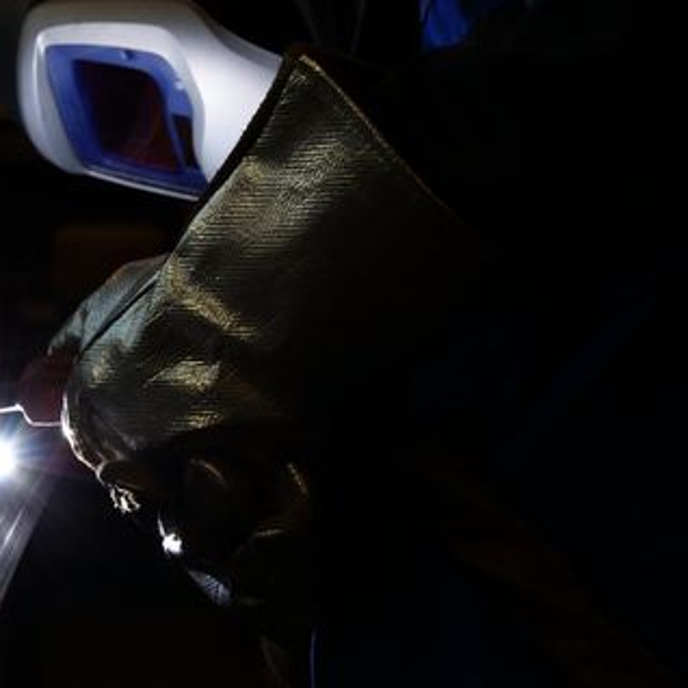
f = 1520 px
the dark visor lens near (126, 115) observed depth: 118.2 cm
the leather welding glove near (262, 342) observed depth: 77.3 cm
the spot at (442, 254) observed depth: 74.4 cm
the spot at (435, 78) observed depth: 74.3 cm
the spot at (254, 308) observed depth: 77.8 cm
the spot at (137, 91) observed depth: 117.6 cm
